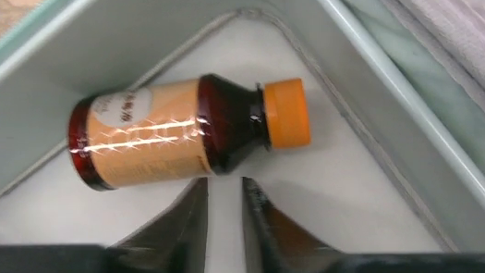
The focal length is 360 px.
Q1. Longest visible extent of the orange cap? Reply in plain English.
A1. Lengthwise, the orange cap comes in at around 2.6 centimetres.

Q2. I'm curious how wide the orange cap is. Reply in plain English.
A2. The orange cap is approximately 1.6 centimetres in width.

